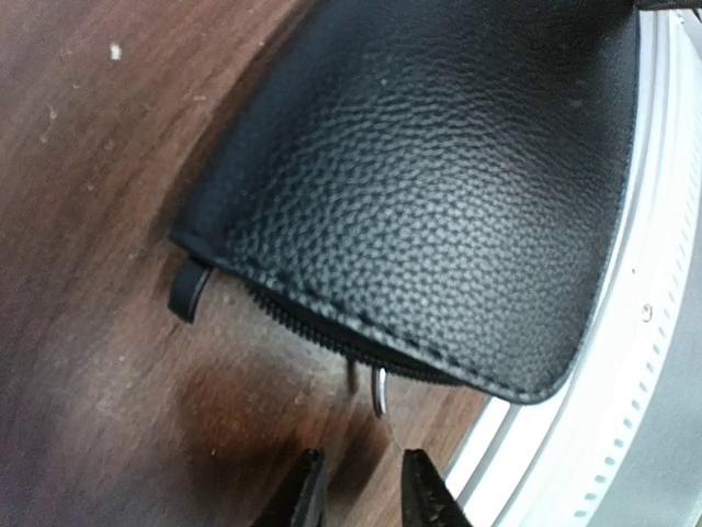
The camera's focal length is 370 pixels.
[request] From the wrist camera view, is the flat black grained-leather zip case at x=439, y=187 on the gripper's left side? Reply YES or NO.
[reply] NO
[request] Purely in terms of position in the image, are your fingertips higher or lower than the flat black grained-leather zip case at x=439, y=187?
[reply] Lower
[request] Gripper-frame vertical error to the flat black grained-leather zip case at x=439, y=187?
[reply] Up: 7.3 cm
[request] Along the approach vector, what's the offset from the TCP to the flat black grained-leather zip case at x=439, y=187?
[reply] About 0.9 cm
